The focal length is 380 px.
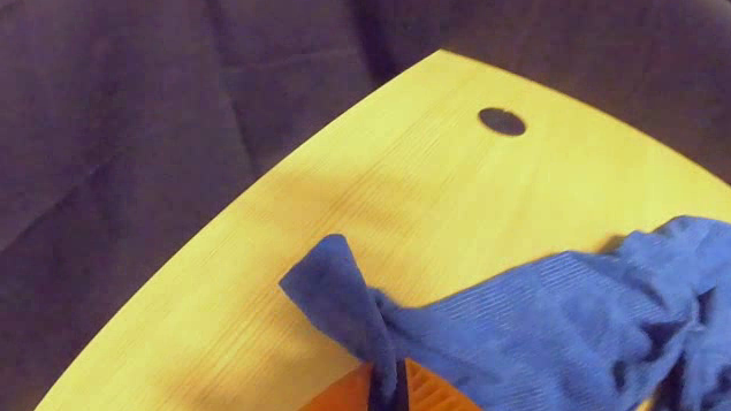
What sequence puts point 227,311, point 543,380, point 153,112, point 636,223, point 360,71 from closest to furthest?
1. point 543,380
2. point 227,311
3. point 636,223
4. point 153,112
5. point 360,71

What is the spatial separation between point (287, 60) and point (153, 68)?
0.209m

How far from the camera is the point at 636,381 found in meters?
0.167

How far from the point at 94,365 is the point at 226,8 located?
519 mm

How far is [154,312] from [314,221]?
0.143 m

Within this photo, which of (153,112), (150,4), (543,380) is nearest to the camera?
(543,380)

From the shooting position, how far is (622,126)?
1.364ft

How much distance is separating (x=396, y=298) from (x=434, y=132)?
0.666ft

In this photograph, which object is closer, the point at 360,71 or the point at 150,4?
the point at 150,4

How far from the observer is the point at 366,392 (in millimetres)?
110

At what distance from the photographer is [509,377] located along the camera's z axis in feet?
0.612

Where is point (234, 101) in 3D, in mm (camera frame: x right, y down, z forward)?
(-217, -197, 562)

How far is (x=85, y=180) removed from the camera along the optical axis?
421 mm

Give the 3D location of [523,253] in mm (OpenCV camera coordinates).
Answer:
(122, 41, 263)

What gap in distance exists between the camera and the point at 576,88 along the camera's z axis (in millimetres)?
425

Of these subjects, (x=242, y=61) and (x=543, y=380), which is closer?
(x=543, y=380)

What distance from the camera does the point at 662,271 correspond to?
225 millimetres

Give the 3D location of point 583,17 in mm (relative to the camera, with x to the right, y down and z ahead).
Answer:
(260, -272, 339)

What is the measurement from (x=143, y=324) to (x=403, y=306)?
183mm

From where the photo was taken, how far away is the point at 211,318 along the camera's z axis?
0.718ft

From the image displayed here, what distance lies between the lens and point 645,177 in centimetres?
34.4

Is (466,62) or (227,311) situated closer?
(227,311)

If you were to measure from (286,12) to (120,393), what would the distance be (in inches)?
21.72
